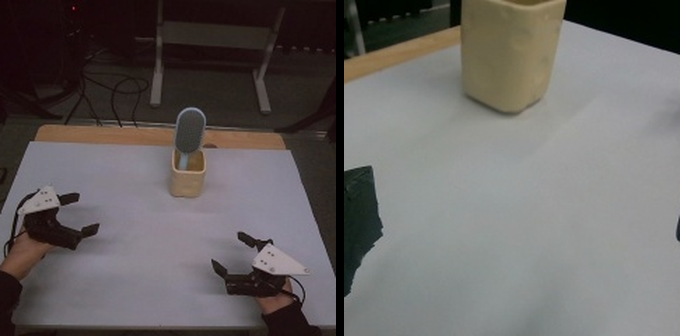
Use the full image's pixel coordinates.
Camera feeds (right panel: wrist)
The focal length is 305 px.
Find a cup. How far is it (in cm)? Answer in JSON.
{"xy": [512, 53], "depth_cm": 28.2}
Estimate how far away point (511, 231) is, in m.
0.221
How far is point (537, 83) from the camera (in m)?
0.326
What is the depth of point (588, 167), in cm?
28.2
